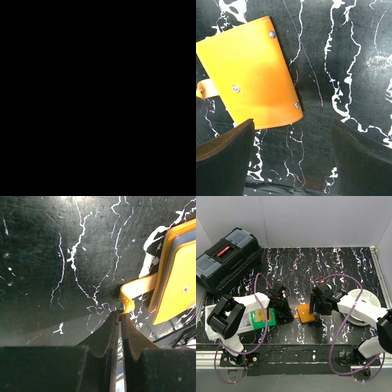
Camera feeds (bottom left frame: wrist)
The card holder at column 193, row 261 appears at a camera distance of 12 cm.
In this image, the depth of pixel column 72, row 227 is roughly 9 cm.
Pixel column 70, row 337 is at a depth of 16 cm.
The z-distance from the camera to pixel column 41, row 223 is 8 cm.
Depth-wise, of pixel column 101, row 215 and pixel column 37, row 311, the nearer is pixel column 101, row 215.
